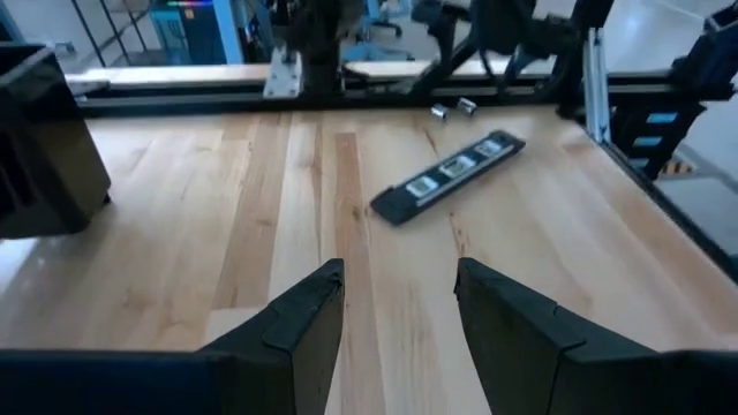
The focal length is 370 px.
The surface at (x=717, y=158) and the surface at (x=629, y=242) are 2.026 m apart.
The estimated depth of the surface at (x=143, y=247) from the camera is 0.346 m.
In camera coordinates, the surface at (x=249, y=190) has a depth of 0.408 m.
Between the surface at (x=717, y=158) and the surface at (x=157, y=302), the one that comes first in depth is the surface at (x=157, y=302).
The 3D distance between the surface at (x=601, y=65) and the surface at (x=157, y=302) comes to 0.582 m.
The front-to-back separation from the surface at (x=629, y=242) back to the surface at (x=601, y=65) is 0.134 m.
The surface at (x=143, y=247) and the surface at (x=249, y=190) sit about 0.115 m from each other.
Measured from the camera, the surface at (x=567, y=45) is 0.395 m away.
